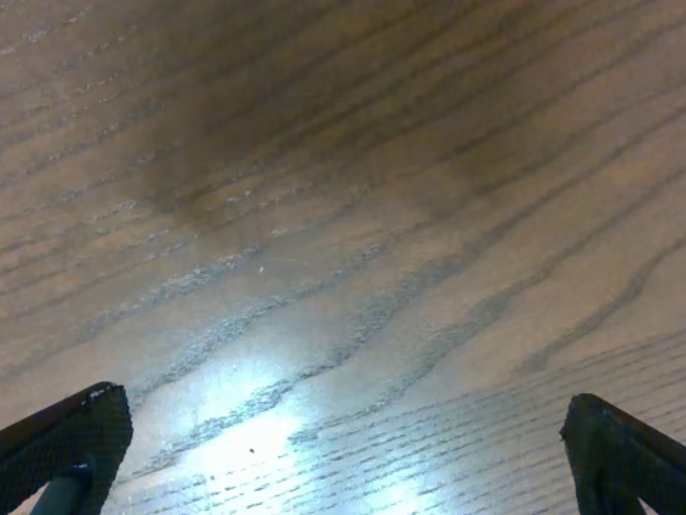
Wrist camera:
**Tell me the distance from the viewpoint to pixel <619, 421>. In centimetres, please.**
Roughly 8.0 centimetres.

**What's the z-distance of pixel <658, 183> from the camera? In centimetres, please.**
I'd say 14.1 centimetres.

**Depth to pixel <546, 265>, please. In centimetres, please.**
Its depth is about 14.6 centimetres.

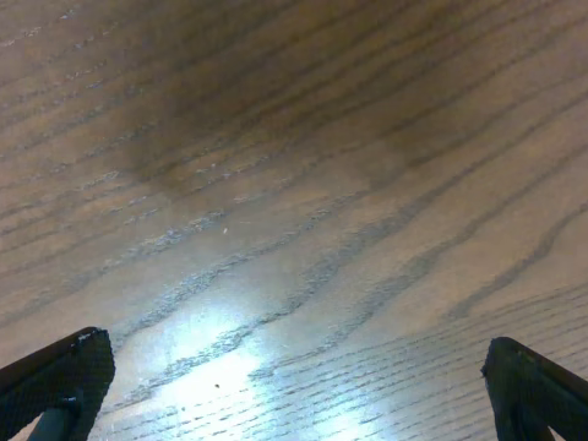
**Tell me the distance from the viewpoint to pixel <406, 140>. In centimetres, please.**
Roughly 14.0 centimetres.

**What's the z-distance of pixel <116, 292> from the camera? In centimetres, please.**
I'd say 15.0 centimetres.

**Depth to pixel <570, 107>, please. In centimetres, please.**
Its depth is about 13.8 centimetres.

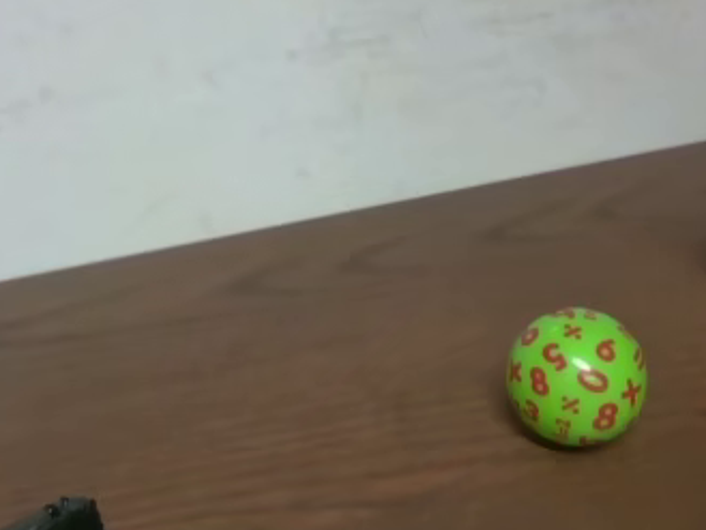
**Tell me the distance from the viewpoint to pixel <464, 237>. In centimetres, please.**
Roughly 54.7 centimetres.

**What's the z-distance of pixel <207, 378> from the camera? In centimetres, please.**
I'd say 44.0 centimetres.

**Depth to pixel <202, 492>, please. In centimetres, please.**
Its depth is about 35.5 centimetres.

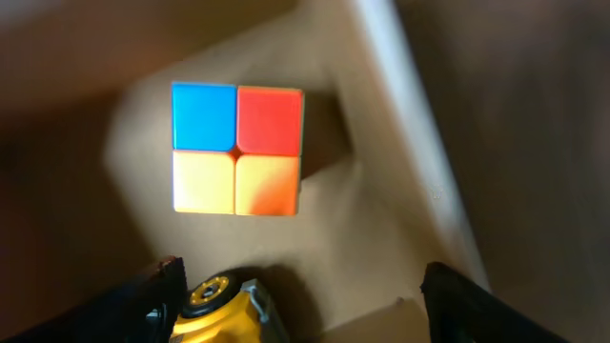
**Tell me the distance from the viewpoint to pixel <546, 93>. In centimetres, please.**
Roughly 17.0 centimetres.

**What's the z-distance of pixel <56, 151> from the camera? In centimetres, please.**
I'd say 16.5 centimetres.

**Depth to pixel <540, 150>, please. In centimetres, please.**
Its depth is about 17.6 centimetres.

